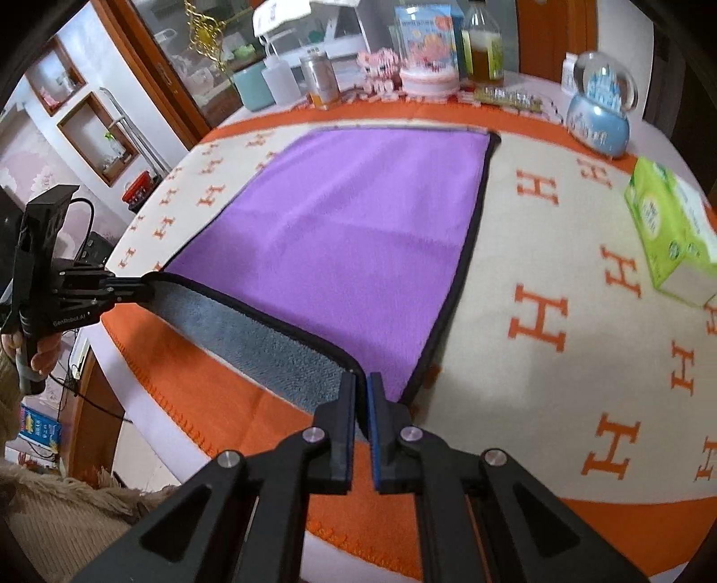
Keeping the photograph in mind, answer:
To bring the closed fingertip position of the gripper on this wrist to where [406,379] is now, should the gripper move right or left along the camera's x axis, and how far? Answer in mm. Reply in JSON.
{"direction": "right", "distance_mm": 29}

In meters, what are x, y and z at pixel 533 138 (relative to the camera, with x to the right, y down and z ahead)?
(0.226, -0.221, 0.253)

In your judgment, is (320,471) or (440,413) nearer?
(320,471)

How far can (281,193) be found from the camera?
290 millimetres

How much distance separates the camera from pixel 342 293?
0.211m

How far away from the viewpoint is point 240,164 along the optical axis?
14.80 inches

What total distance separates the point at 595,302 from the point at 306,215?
0.907 ft

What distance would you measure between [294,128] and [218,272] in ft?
0.994

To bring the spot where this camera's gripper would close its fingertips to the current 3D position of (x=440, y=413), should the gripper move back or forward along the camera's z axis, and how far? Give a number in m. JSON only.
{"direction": "forward", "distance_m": 0.031}

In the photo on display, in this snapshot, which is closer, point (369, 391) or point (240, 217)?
point (369, 391)

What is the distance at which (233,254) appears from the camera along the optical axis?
265 millimetres

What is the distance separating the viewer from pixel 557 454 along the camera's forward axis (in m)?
0.125

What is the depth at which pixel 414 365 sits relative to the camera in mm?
174

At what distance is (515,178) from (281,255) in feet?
0.822

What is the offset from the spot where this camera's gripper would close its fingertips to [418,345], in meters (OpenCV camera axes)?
(0.038, -0.012, 0.050)

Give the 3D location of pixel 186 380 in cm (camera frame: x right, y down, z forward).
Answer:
(-16.6, 6.9, 21.8)

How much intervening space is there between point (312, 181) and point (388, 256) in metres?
0.145

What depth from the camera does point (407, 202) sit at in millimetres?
236

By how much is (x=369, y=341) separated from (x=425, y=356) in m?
0.040

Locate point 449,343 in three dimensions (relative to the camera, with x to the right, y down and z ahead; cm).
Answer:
(6.1, 2.4, 17.8)

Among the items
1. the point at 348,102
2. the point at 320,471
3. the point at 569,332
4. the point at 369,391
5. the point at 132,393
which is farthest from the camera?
the point at 348,102

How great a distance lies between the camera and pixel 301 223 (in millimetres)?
257

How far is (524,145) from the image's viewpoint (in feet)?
0.821

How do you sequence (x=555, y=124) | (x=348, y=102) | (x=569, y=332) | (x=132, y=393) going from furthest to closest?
1. (x=348, y=102)
2. (x=555, y=124)
3. (x=132, y=393)
4. (x=569, y=332)

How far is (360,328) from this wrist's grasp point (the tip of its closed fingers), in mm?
69

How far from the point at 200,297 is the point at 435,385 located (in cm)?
19.2
